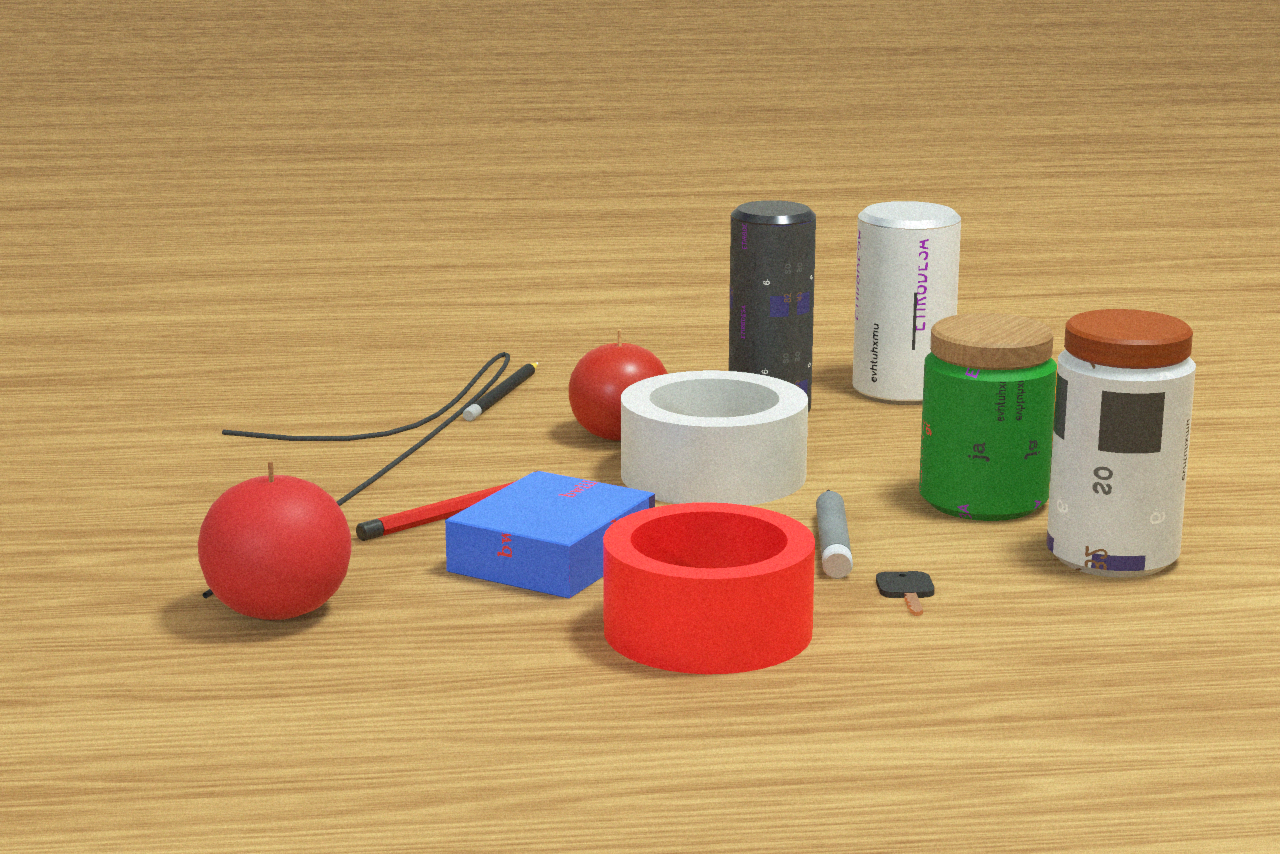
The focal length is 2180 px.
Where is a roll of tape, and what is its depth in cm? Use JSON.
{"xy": [714, 446], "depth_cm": 122.1}
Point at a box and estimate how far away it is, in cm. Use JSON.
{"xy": [540, 532], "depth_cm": 111.2}
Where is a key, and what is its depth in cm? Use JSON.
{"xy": [906, 587], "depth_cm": 111.1}
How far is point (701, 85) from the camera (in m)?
2.619
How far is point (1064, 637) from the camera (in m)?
1.059
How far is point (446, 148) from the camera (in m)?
2.242
